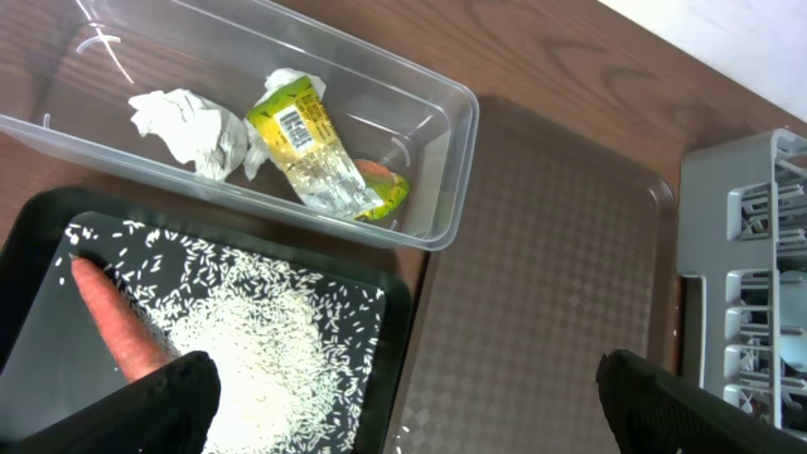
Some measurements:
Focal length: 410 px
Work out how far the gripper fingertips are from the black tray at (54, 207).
32.4 cm
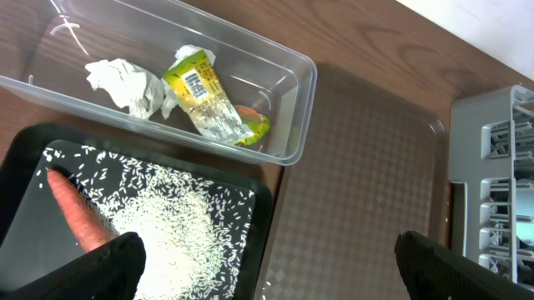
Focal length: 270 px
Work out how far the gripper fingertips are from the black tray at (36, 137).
32.4 cm
